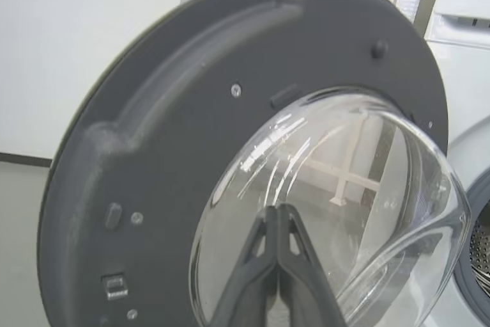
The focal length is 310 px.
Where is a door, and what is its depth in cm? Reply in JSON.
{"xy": [166, 159], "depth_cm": 17.6}
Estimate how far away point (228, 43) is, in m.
0.18
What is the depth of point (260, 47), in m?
0.19
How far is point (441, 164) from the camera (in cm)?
27.5
